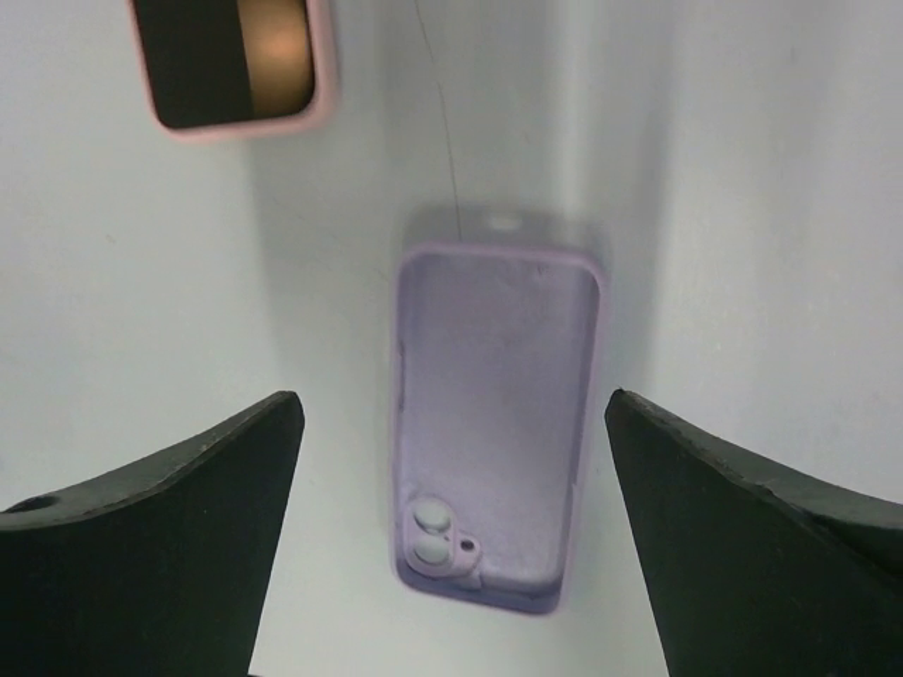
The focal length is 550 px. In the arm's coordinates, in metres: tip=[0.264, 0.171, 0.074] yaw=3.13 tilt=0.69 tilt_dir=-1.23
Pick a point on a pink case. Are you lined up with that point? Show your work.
Pink case: pixel (325, 99)
Where the gripper would land if lowered straight down: (499, 348)
Error right in the image ≈ -0.057 m
Error up in the image ≈ 0.087 m
Image right, in the arm's axes = (cos(yaw), sin(yaw)) = (cos(3.13), sin(3.13)) = (-1.000, 0.012)
Image up, in the arm's axes = (-sin(yaw), cos(yaw)) = (-0.012, -1.000)
Move = error right * image right + error up * image up = -0.057 * (-1.000, 0.012) + 0.087 * (-0.012, -1.000) = (0.056, -0.088) m
Goal = tip + move = (0.264, 0.171) + (0.056, -0.088) = (0.320, 0.083) m
Length of the move = sqrt(0.056^2 + (-0.088)^2) = 0.104 m
Lined up (within 0.02 m)? 0.104 >= 0.02, so no
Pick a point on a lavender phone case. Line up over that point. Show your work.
Lavender phone case: pixel (497, 330)
Where the gripper would land if lowered straight down: (499, 348)
Error right in the image ≈ 0.000 m
Error up in the image ≈ 0.007 m
Image right, in the arm's axes = (cos(yaw), sin(yaw)) = (cos(3.13), sin(3.13)) = (-1.000, 0.012)
Image up, in the arm's axes = (-sin(yaw), cos(yaw)) = (-0.012, -1.000)
Move = error right * image right + error up * image up = 0.000 * (-1.000, 0.012) + 0.007 * (-0.012, -1.000) = (0.000, -0.007) m
Goal = tip + move = (0.264, 0.171) + (0.000, -0.007) = (0.264, 0.164) m
Length of the move = sqrt(0.000^2 + (-0.007)^2) = 0.007 m
Already lined up (within 0.02 m)? 0.007 < 0.02, so yes
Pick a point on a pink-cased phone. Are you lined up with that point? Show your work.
Pink-cased phone: pixel (233, 66)
Where the gripper would land if lowered straight down: (499, 348)
Error right in the image ≈ -0.089 m
Error up in the image ≈ 0.099 m
Image right, in the arm's axes = (cos(yaw), sin(yaw)) = (cos(3.13), sin(3.13)) = (-1.000, 0.012)
Image up, in the arm's axes = (-sin(yaw), cos(yaw)) = (-0.012, -1.000)
Move = error right * image right + error up * image up = -0.089 * (-1.000, 0.012) + 0.099 * (-0.012, -1.000) = (0.088, -0.100) m
Goal = tip + move = (0.264, 0.171) + (0.088, -0.100) = (0.352, 0.071) m
Length of the move = sqrt(0.088^2 + (-0.100)^2) = 0.133 m
Lined up (within 0.02 m)? 0.133 >= 0.02, so no
